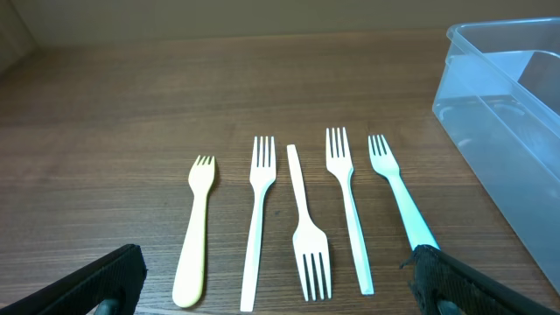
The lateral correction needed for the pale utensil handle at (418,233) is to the right.
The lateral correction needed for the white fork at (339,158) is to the right.
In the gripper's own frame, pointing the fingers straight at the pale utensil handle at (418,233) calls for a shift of 0.116 m right and 0.087 m down.
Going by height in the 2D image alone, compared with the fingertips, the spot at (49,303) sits lower.
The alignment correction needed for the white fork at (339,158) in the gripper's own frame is 0.063 m right and 0.062 m down.
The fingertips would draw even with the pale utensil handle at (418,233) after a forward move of 0.113 m.
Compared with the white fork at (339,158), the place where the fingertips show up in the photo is lower.
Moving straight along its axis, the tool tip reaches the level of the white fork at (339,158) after 0.203 m.
